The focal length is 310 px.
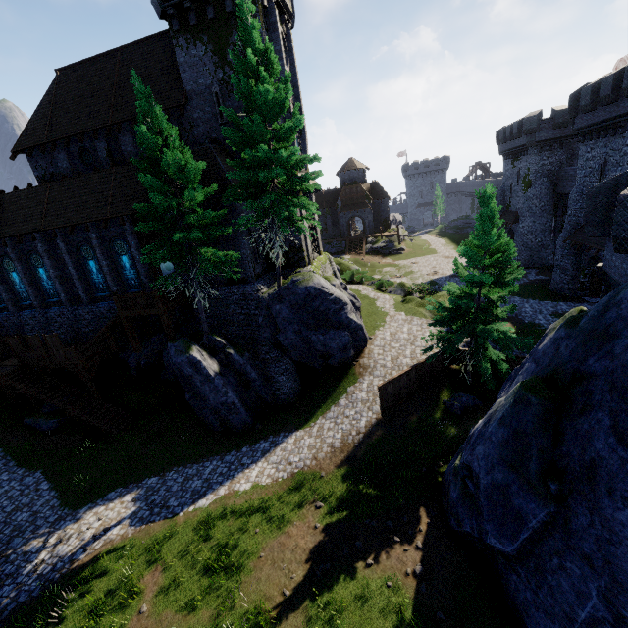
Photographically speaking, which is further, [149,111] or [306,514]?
[149,111]

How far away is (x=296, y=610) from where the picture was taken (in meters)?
10.5

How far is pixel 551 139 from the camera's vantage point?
35.4m

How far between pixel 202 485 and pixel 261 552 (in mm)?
5246

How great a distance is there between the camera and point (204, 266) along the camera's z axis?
17094 mm

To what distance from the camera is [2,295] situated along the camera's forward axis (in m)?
25.9

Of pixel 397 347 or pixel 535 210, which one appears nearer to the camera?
pixel 397 347

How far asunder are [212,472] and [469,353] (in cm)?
1512

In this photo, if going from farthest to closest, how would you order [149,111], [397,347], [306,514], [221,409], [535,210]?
1. [535,210]
2. [397,347]
3. [221,409]
4. [149,111]
5. [306,514]

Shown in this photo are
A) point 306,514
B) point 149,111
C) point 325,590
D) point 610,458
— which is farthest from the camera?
point 149,111

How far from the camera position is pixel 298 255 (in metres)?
22.9

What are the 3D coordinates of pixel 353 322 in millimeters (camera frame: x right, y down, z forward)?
(2569, 539, 20297)

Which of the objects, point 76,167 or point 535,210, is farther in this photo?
point 535,210

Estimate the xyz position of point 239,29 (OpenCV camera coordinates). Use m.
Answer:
(-3.34, -12.82, 14.17)

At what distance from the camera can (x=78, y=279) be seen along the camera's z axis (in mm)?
23688

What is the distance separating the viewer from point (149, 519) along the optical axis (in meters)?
14.9

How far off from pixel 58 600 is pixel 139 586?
2.57 metres

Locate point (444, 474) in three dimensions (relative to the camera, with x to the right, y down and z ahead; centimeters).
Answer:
(578, 707, 1384)

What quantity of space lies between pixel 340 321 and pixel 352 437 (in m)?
6.80

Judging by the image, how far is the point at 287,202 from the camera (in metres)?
15.4

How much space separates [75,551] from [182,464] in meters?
5.40

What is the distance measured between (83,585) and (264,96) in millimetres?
21573

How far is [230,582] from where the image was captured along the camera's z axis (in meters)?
11.8
